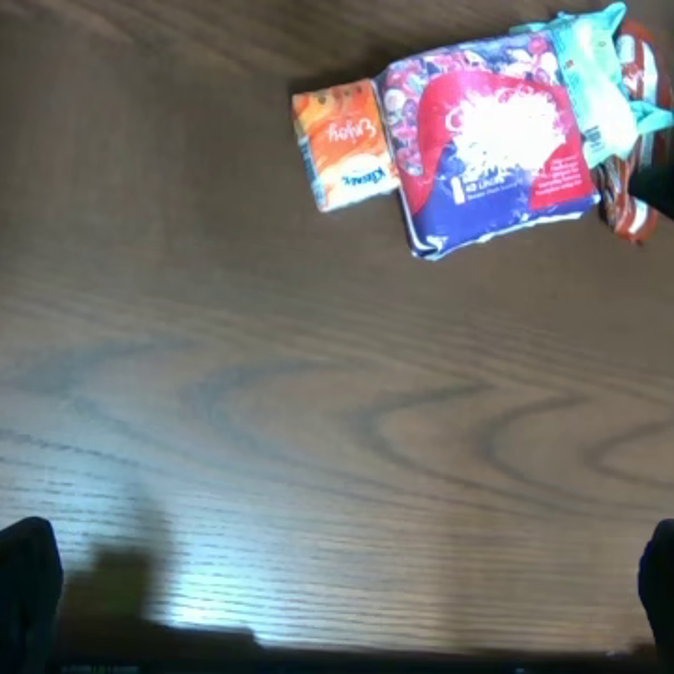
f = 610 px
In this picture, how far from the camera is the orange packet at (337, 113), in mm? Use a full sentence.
The depth of the orange packet at (337, 113) is 385 mm.
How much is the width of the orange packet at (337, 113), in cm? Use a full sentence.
The width of the orange packet at (337, 113) is 5.4 cm.
